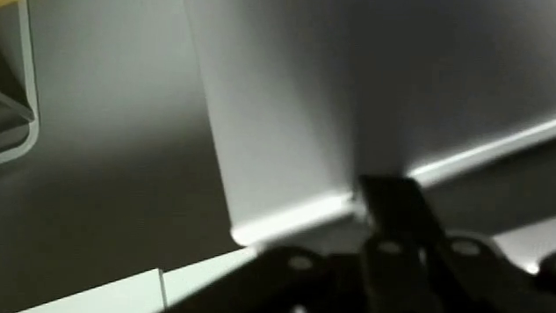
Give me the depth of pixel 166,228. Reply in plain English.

The camera sees pixel 166,228 at a depth of 1.17 meters.

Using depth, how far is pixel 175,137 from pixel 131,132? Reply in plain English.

Going straight from pixel 175,137 to pixel 131,132 covers 0.10 meters.

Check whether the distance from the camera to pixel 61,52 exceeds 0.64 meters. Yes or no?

yes

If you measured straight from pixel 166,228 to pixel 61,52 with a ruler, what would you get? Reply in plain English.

A straight line from pixel 166,228 to pixel 61,52 would be 0.51 meters long.

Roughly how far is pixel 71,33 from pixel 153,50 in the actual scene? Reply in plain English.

The actual distance between pixel 71,33 and pixel 153,50 is close to 0.22 meters.

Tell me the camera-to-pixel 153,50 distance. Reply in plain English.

From the lens, pixel 153,50 is about 1.35 meters away.

